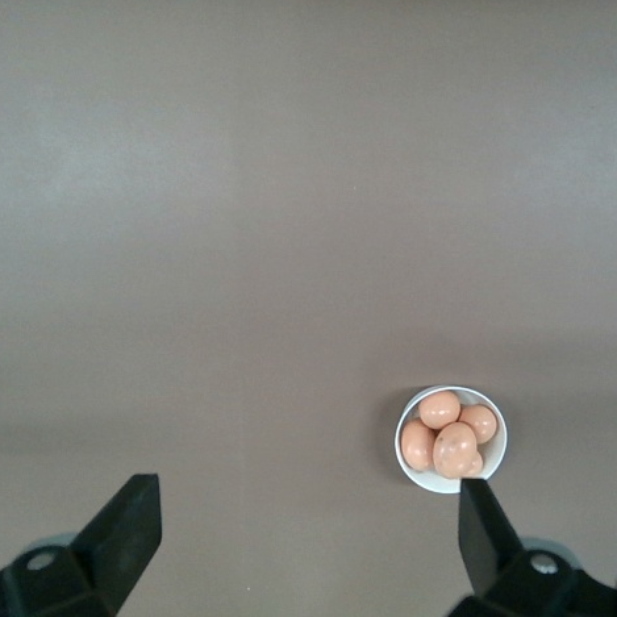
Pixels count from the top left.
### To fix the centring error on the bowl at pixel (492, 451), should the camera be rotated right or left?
right

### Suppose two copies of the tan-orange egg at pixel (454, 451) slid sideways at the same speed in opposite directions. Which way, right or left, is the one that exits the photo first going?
right

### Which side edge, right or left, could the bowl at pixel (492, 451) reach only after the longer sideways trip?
left

